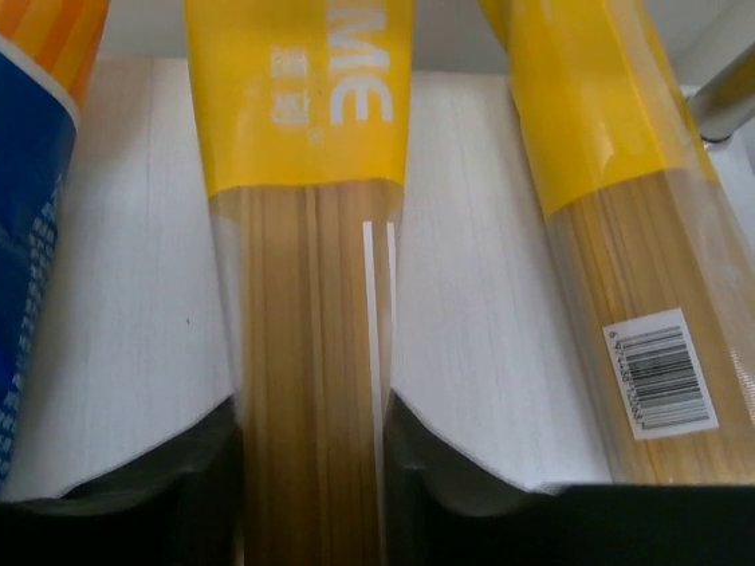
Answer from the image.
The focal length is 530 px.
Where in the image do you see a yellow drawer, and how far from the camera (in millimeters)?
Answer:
This image doesn't seem to have a yellow drawer in it.
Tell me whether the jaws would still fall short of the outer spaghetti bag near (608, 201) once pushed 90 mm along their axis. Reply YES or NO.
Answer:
NO
